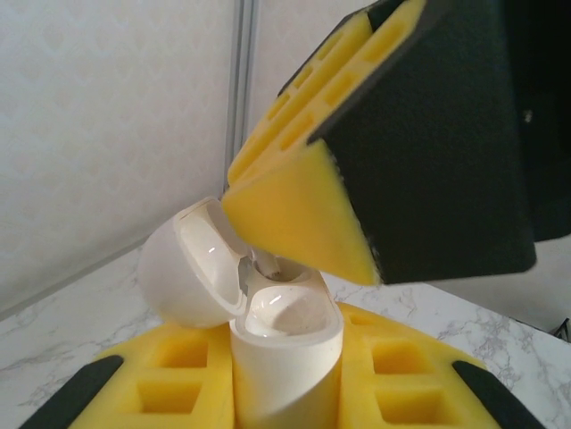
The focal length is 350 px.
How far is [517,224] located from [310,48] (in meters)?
0.676

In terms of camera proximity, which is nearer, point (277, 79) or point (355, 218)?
point (355, 218)

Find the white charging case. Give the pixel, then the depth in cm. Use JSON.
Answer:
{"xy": [286, 353], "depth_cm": 5.5}

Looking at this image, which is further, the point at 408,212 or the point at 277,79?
the point at 277,79

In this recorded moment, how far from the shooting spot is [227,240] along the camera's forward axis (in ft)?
0.272

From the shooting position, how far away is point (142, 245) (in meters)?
0.624

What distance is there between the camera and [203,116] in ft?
2.293

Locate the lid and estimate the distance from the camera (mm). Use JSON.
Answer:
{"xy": [187, 269], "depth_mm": 53}

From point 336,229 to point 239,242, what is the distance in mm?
31

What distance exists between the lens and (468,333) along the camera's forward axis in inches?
21.46

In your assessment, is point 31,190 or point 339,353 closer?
point 339,353

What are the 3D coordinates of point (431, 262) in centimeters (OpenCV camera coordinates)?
(2.9, 0.9, 6.8)

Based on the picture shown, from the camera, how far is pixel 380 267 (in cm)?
6.9

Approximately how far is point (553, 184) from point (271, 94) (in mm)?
718

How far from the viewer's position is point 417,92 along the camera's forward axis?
0.052 metres

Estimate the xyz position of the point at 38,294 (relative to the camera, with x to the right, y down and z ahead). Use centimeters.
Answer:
(-35.2, 11.6, 49.5)

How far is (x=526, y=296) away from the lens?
0.630 metres

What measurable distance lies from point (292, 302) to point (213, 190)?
77.5cm

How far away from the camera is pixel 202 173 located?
0.765m
